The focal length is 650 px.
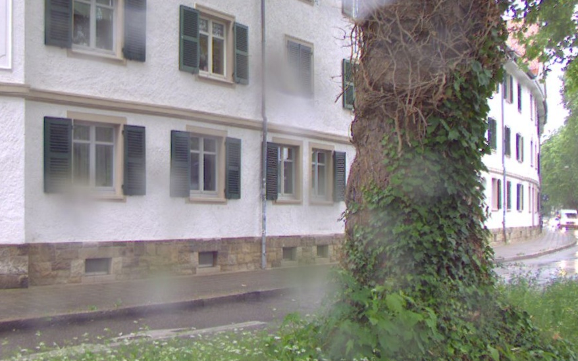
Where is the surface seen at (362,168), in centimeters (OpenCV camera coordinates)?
(54, -9, 529)

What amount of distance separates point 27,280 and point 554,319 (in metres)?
8.73

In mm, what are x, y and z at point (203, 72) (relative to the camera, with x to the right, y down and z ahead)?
(-2149, -2600, 16338)

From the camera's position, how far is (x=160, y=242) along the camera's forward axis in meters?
14.8

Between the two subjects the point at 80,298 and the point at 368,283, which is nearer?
the point at 368,283

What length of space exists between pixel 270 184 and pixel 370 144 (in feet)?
42.2

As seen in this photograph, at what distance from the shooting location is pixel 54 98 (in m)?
12.8

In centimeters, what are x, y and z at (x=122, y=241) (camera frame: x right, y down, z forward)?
(-361, 128, 1392)

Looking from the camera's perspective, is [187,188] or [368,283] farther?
[187,188]

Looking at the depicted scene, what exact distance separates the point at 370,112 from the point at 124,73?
32.9 feet

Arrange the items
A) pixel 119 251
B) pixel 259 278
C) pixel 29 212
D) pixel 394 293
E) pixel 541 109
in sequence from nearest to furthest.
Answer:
1. pixel 394 293
2. pixel 29 212
3. pixel 119 251
4. pixel 259 278
5. pixel 541 109

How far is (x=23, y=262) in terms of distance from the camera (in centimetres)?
1186

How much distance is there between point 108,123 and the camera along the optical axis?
14.0 meters

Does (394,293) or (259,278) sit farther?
(259,278)

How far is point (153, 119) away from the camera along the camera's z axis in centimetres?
1482

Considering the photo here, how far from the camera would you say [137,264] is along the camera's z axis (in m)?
14.2

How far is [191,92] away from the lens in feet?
52.0

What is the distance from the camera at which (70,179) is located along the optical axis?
42.5 feet

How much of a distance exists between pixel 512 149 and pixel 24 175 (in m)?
33.8

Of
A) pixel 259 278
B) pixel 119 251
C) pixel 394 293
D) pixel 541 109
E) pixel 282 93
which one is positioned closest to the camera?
pixel 394 293

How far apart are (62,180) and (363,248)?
30.6 feet

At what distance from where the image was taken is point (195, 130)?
15961mm

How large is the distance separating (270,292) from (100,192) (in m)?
4.19
